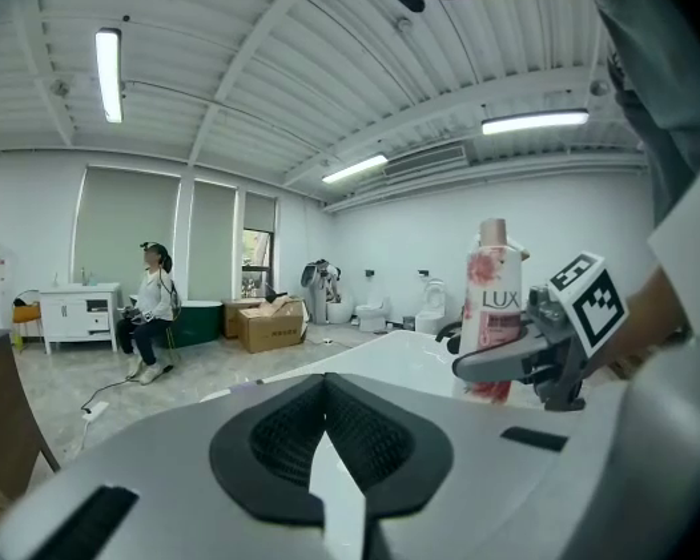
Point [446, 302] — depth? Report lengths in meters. Approx. 3.204 meters
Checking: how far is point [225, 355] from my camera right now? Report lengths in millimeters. Approx. 1997 millimeters
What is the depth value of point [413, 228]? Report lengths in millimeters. Approx. 3554 millimeters
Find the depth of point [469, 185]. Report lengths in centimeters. Approx. 287.2 centimeters
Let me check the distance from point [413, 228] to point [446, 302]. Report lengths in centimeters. Approx. 142.6 centimeters
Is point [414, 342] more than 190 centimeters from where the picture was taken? No
